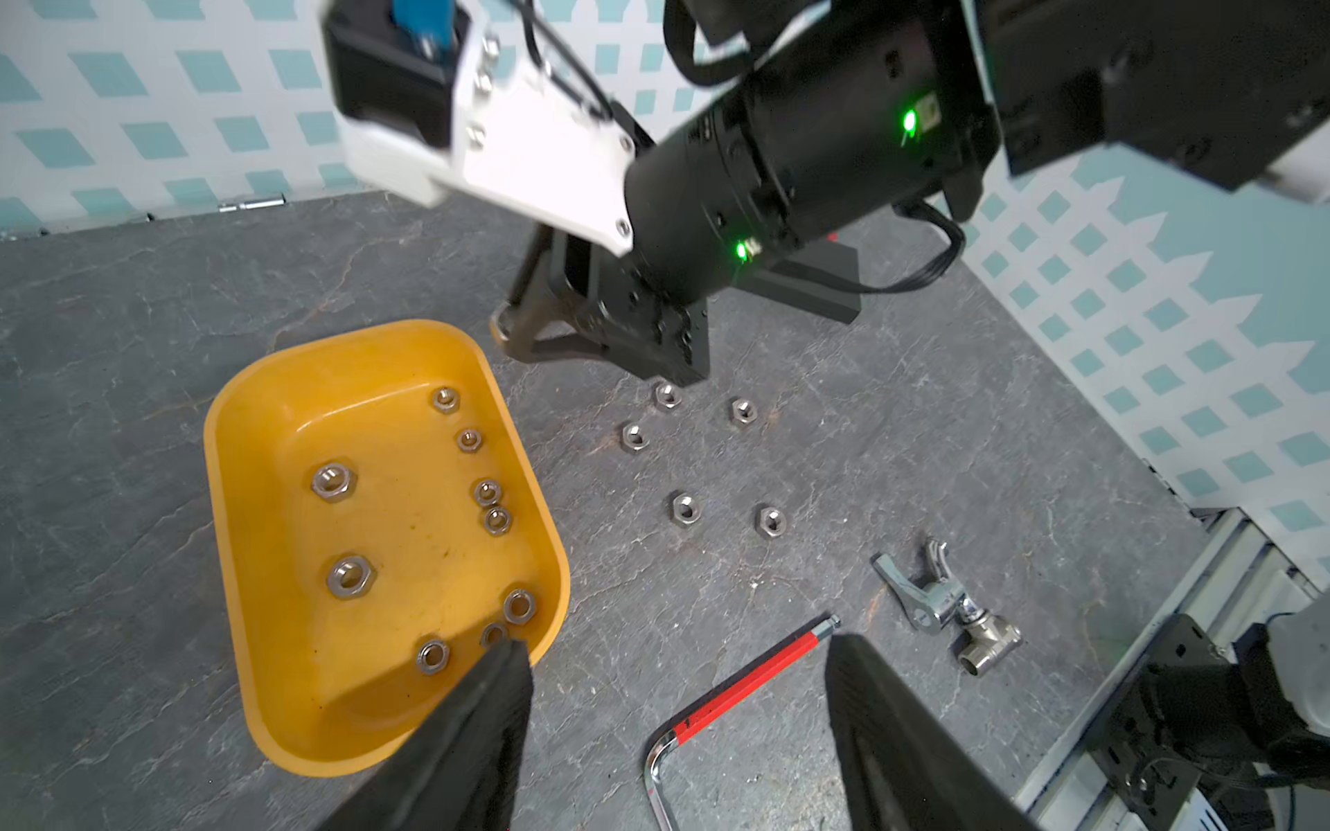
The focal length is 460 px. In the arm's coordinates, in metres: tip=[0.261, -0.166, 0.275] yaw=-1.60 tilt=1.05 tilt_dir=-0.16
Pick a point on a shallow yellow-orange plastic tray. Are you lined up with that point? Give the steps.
Shallow yellow-orange plastic tray: at (334, 399)
Going straight down, the gripper lands at: (585, 702)
Error right in the image ≈ -0.210 m
Error up in the image ≈ 0.186 m
Image right, in the arm's axes = (cos(yaw), sin(yaw)) = (cos(-1.60), sin(-1.60)) = (-0.029, -1.000)
Image up, in the arm's axes = (-sin(yaw), cos(yaw)) = (1.000, -0.029)
Move = error right * image right + error up * image up = -0.210 * (-0.029, -1.000) + 0.186 * (1.000, -0.029) = (0.192, 0.205) m
New position = tip + move = (0.261, -0.166) + (0.192, 0.205) = (0.453, 0.039) m
Distance to move = sqrt(0.192^2 + 0.205^2) = 0.281 m
Lined up (within 0.02 m)? 0.281 >= 0.02, so no
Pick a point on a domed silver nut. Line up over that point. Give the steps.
Domed silver nut: at (334, 477)
Going straight down, the gripper lands at: (585, 702)
Error right in the image ≈ -0.195 m
Error up in the image ≈ 0.131 m
Image right, in the arm's axes = (cos(yaw), sin(yaw)) = (cos(-1.60), sin(-1.60)) = (-0.029, -1.000)
Image up, in the arm's axes = (-sin(yaw), cos(yaw)) = (1.000, -0.029)
Move = error right * image right + error up * image up = -0.195 * (-0.029, -1.000) + 0.131 * (1.000, -0.029) = (0.137, 0.191) m
New position = tip + move = (0.261, -0.166) + (0.137, 0.191) = (0.398, 0.025) m
Distance to move = sqrt(0.137^2 + 0.191^2) = 0.235 m
Lined up before moving (within 0.02 m)? 0.235 >= 0.02, so no
